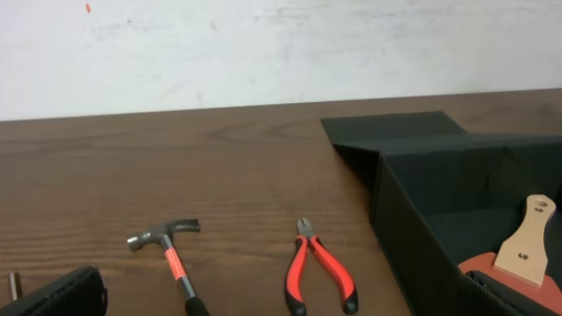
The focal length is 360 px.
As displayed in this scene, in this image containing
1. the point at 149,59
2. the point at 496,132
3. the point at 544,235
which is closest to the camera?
the point at 544,235

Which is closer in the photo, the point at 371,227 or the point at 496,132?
the point at 371,227

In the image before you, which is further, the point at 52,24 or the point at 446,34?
the point at 446,34

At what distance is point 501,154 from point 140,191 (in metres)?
0.379

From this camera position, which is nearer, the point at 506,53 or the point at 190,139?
the point at 190,139

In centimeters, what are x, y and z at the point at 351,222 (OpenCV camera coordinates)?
(7.1, 6.5, 36.2)

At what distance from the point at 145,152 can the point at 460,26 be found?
1.702 feet

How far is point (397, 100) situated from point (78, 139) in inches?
20.05

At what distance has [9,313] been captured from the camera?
6.7cm

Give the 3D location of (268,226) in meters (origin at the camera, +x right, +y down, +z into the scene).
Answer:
(-0.012, 0.069, 0.359)

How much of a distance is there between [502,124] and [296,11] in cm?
35.1

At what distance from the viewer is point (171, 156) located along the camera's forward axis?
47.8 cm

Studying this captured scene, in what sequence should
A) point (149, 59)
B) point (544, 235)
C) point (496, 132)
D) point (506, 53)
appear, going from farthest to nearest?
1. point (506, 53)
2. point (149, 59)
3. point (496, 132)
4. point (544, 235)

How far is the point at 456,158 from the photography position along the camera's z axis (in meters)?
0.326

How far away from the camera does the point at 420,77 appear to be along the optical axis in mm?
610

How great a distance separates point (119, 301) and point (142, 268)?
3.5 centimetres

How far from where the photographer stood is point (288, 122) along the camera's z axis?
556 millimetres

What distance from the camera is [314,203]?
0.388 m

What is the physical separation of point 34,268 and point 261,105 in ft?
1.298

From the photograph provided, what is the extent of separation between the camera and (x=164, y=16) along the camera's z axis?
528mm

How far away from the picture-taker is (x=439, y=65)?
603 mm

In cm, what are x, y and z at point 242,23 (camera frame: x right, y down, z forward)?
(-5.8, -20.1, 54.3)

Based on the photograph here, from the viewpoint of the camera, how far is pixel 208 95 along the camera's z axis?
596 millimetres
